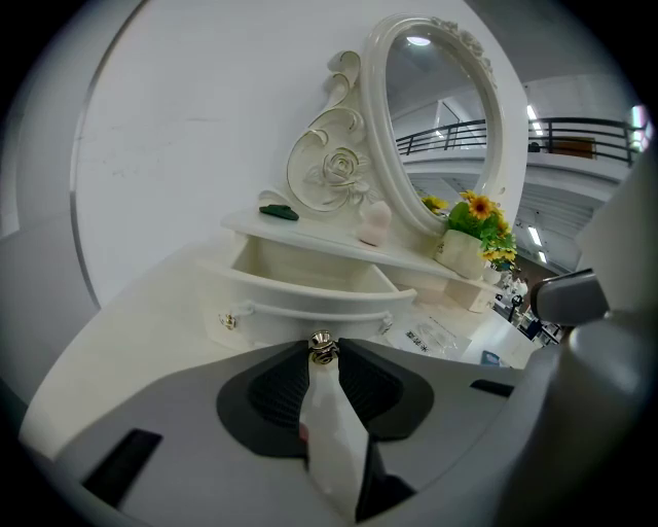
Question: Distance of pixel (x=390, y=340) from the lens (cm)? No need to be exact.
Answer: Around 18 cm

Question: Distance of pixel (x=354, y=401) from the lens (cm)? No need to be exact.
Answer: Around 8 cm

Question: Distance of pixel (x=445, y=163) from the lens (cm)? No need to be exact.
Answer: Around 258 cm

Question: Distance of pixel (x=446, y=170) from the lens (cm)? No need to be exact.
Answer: Around 261 cm

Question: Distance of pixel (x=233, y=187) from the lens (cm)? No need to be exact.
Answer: Around 26 cm

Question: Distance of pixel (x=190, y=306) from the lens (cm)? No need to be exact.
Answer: Around 14 cm

